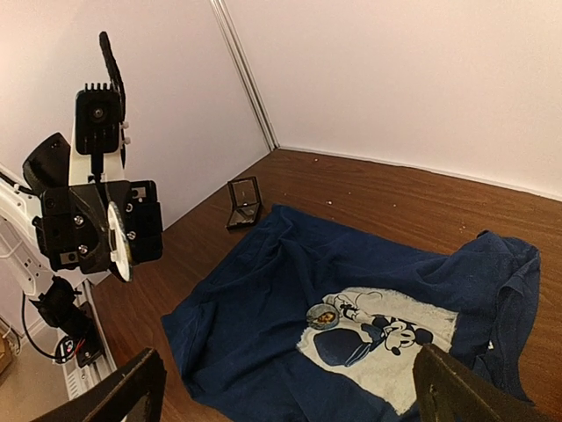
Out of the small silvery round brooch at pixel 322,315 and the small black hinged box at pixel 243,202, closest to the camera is the small silvery round brooch.
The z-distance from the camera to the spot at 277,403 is 30 centimetres.
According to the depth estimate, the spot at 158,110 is 73 centimetres from the camera.
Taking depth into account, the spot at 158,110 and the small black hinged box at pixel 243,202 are 35 centimetres apart.
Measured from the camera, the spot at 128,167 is 70 centimetres away.
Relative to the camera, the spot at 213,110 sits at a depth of 84 centimetres.
